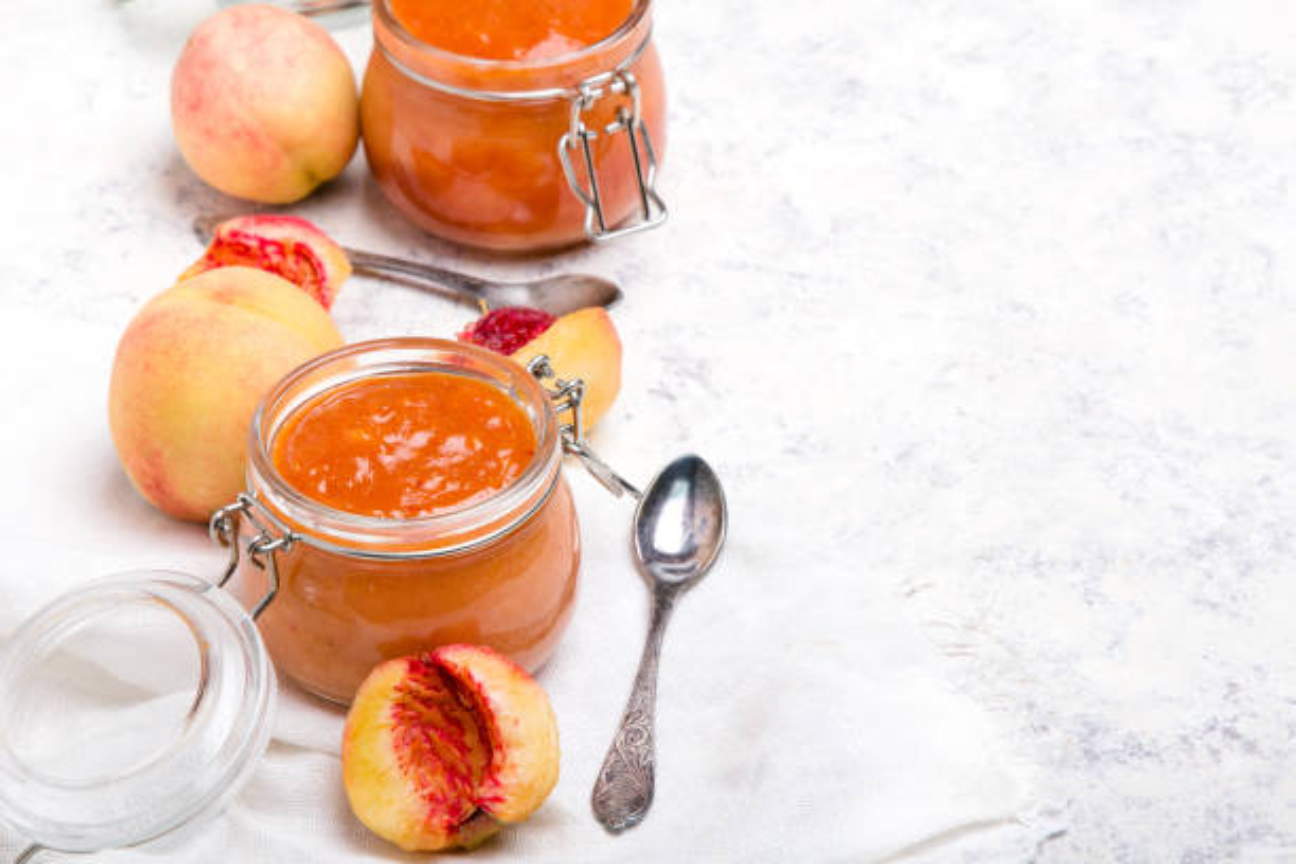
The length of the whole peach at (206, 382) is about 7.5 centimeters.
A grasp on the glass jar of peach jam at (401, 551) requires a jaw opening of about 9.5 centimeters.
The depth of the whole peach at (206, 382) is 70.5 centimeters.
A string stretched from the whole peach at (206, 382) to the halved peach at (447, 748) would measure 14.0 centimeters.
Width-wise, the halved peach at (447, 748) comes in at 5.8 centimeters.
